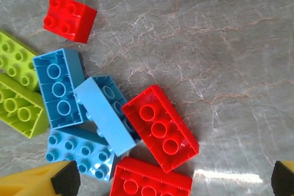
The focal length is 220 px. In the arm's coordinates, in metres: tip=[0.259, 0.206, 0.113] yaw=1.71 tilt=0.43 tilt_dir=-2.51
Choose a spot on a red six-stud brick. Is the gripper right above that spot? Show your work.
Red six-stud brick: pixel (160, 127)
Spot straight below the gripper: (199, 121)
Error right in the picture ≈ -0.029 m
Error up in the picture ≈ -0.004 m
Picture right, in the arm's axes = (cos(yaw), sin(yaw)) = (cos(1.71), sin(1.71)) = (-0.139, 0.990)
Picture up, in the arm's axes = (-sin(yaw), cos(yaw)) = (-0.990, -0.139)
Move = error right × picture right + error up × picture up = -0.029 × (-0.139, 0.990) + (-0.004) × (-0.990, -0.139) = (0.008, -0.028) m
Target = tip + move = (0.259, 0.206) + (0.008, -0.028) = (0.267, 0.178) m
Distance to move = √(0.008² + (-0.028)²) = 0.029 m
Lined up (within 0.02 m)? 0.029 ≥ 0.02, so no
